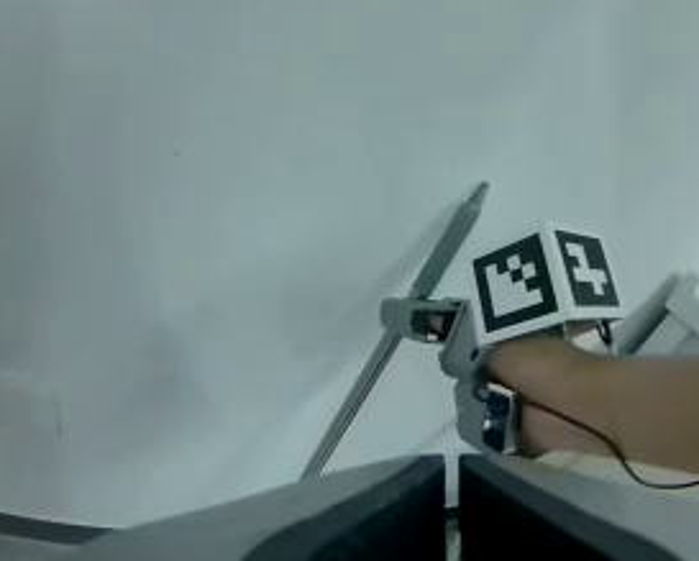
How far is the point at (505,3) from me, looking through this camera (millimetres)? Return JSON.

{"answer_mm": 237}

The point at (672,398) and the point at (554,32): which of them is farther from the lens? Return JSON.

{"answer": "point at (554,32)"}

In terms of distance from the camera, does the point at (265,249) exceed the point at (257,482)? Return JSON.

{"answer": false}

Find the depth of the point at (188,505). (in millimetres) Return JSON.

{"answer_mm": 529}

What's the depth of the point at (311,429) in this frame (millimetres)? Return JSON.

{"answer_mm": 484}

